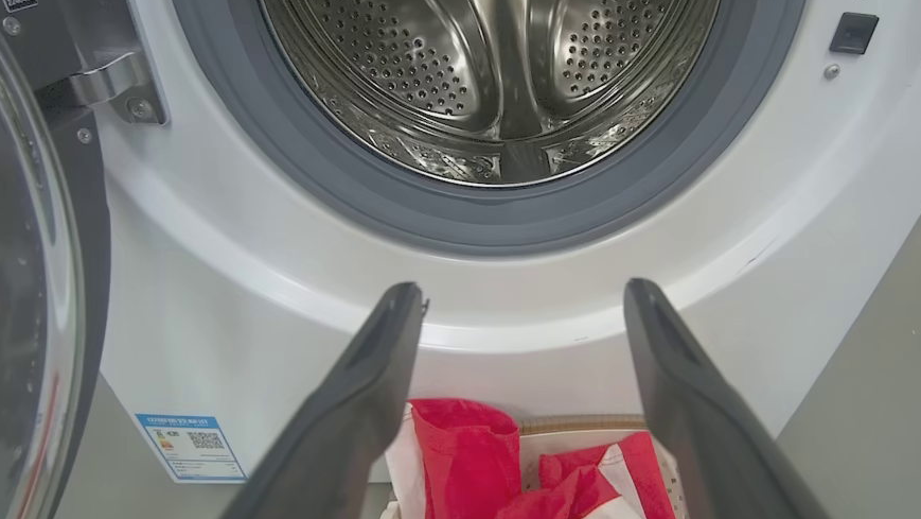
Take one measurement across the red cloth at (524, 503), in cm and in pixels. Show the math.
Actual span ≈ 18.2 cm
Endpoints: (425, 503), (669, 503)
Span in pixels = 669 - 425 = 244 px
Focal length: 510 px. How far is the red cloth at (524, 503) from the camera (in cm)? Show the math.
Distance = focal length · actual span / span in pixels = 510 · 18.2 / 244 = 38.0 cm
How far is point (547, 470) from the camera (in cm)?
40.5
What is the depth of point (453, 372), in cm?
42.0
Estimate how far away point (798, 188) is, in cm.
33.6
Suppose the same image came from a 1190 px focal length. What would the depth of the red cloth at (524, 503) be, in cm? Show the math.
Distance = focal length · actual span / span in pixels = 1190 · 18.2 / 244 = 88.8 cm
